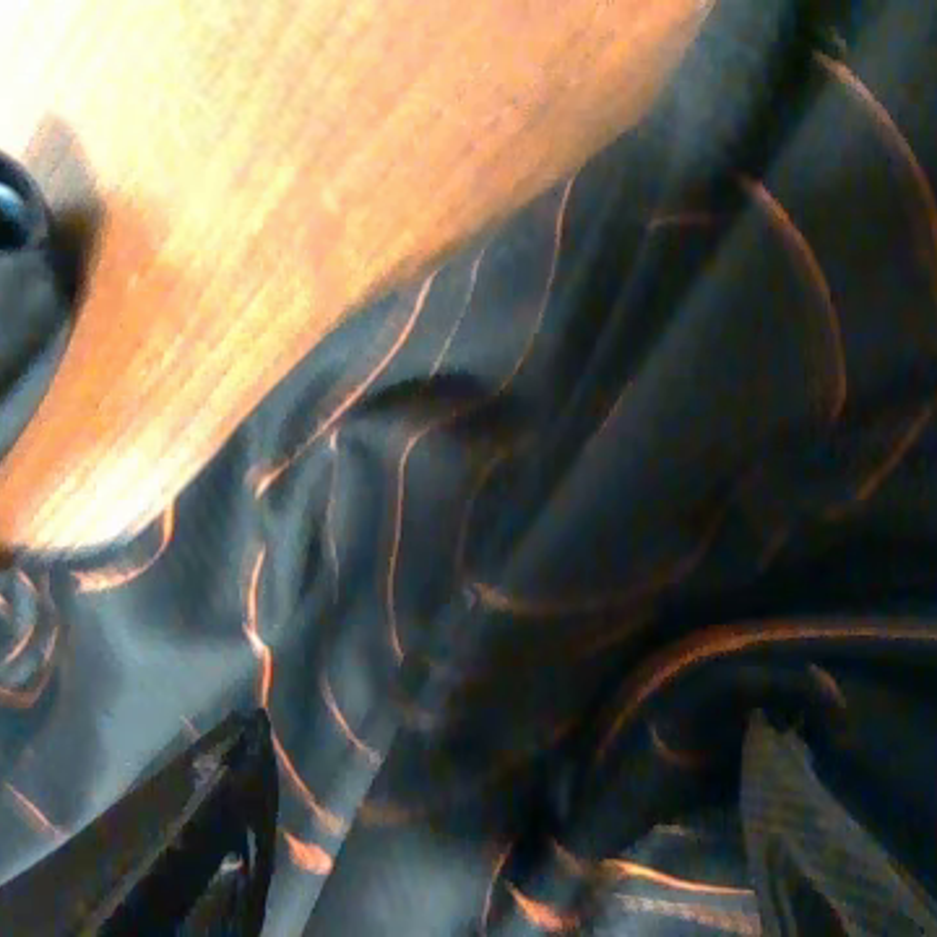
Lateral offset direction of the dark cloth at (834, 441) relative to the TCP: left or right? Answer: Right.
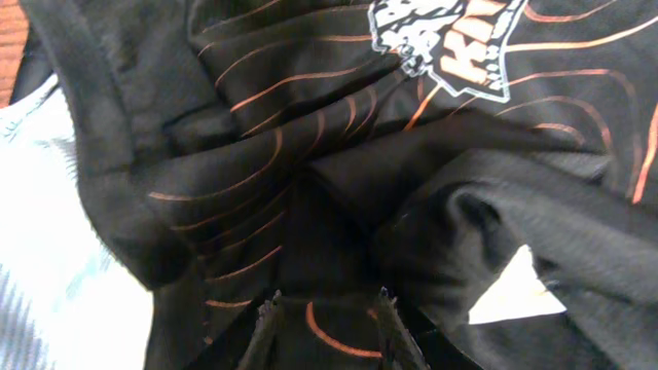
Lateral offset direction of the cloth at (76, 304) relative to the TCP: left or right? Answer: Left.
